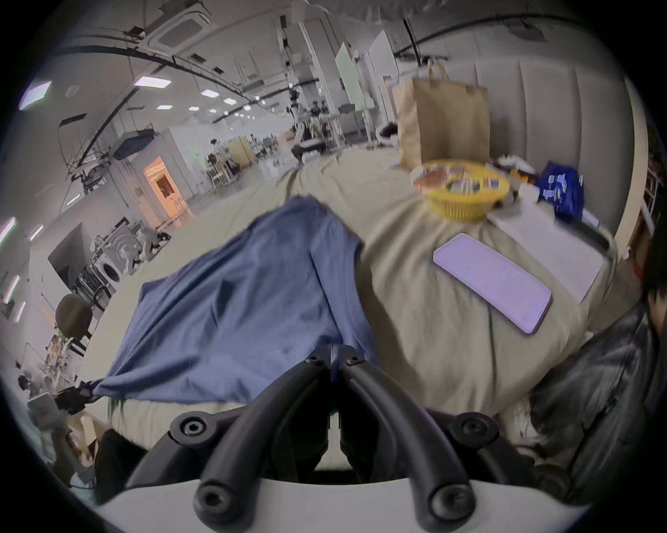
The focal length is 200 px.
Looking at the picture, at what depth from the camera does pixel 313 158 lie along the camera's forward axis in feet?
10.337

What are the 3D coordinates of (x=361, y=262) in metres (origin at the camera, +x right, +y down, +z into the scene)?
(0.040, -0.006, 0.280)

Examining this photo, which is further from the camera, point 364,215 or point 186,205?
point 186,205

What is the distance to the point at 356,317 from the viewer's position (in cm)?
19.6

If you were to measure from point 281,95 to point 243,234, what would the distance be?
7.566m

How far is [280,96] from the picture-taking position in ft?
16.415

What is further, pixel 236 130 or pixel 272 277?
pixel 236 130

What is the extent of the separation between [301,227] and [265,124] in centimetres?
739.6

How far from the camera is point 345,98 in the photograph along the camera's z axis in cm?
417.6

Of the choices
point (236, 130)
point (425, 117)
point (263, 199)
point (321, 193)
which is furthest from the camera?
point (236, 130)

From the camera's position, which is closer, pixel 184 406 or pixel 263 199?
pixel 184 406

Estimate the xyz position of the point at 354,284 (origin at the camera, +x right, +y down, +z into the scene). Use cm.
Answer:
(2.5, 2.0, 23.4)

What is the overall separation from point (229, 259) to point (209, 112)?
26.471 ft

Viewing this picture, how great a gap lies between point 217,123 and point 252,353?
8.082 metres

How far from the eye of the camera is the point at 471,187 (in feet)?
0.853

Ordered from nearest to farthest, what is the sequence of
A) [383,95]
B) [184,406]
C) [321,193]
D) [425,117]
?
[184,406]
[425,117]
[321,193]
[383,95]

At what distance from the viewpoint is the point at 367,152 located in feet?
2.567

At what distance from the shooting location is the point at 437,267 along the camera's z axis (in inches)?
9.26

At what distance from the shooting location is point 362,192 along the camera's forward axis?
0.462 metres

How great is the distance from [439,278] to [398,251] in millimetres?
76

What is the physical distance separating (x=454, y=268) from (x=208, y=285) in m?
0.418

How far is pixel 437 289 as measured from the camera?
0.692 ft

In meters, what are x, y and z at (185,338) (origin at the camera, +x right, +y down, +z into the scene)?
(-0.246, 0.119, 0.256)
